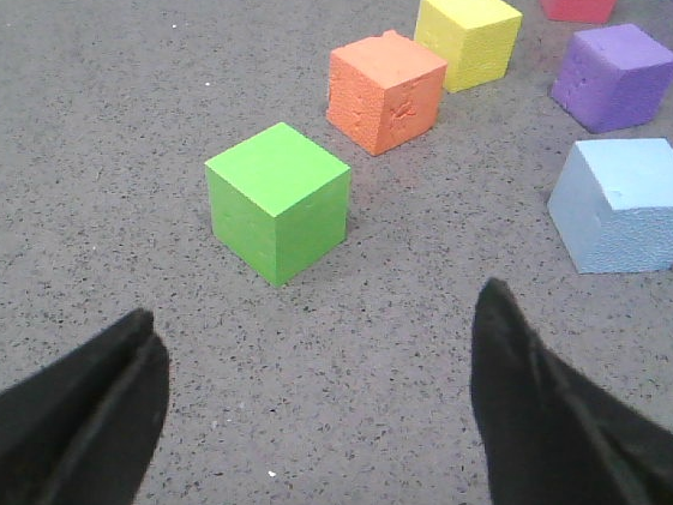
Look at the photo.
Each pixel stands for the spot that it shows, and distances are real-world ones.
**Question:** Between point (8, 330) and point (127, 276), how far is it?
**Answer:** 3 in

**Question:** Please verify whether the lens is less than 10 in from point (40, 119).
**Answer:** nope

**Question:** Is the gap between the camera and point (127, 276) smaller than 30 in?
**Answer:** yep

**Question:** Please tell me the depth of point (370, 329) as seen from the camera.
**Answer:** 13 in

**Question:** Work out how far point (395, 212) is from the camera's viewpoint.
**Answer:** 16 in

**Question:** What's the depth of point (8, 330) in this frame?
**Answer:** 13 in

